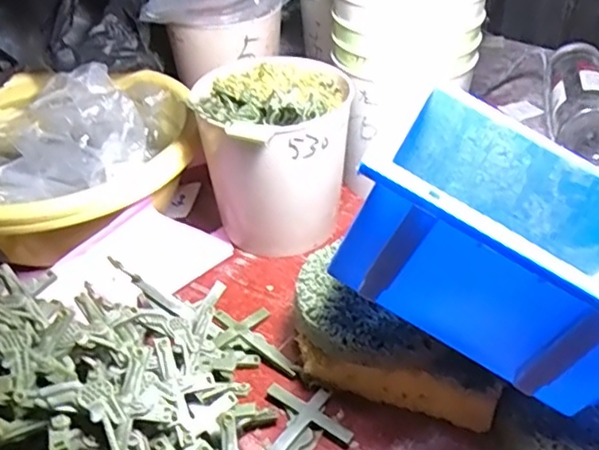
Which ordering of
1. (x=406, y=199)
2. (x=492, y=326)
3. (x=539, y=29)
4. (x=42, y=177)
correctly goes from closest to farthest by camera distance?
1. (x=406, y=199)
2. (x=492, y=326)
3. (x=42, y=177)
4. (x=539, y=29)

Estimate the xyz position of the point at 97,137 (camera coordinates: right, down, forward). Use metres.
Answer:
(-0.159, -0.069, 0.468)

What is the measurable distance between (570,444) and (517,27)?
1108mm

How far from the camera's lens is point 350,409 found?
35.7cm

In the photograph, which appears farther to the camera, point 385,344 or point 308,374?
point 308,374

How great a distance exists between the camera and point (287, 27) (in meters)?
0.730

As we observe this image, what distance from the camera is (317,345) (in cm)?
34.6

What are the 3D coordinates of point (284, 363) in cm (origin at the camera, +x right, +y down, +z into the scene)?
(-1.0, 8.8, 37.8)

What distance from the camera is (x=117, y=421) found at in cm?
26.6

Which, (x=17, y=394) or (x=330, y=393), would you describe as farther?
(x=330, y=393)

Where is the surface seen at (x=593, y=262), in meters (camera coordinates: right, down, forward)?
(0.178, 0.023, 0.361)

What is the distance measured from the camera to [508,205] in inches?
14.17

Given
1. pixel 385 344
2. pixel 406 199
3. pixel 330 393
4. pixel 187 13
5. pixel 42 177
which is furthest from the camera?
pixel 187 13

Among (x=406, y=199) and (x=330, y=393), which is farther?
(x=330, y=393)

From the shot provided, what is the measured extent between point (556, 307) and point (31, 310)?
0.254m

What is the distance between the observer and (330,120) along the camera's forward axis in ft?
1.345

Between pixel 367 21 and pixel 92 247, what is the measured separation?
9.94 inches

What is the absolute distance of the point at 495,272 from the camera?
26.8cm

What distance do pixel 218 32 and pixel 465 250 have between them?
1.195 ft

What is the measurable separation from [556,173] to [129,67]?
369 mm

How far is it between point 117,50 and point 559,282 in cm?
41.6

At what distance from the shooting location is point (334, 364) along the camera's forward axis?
0.350 m

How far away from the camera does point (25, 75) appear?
537mm
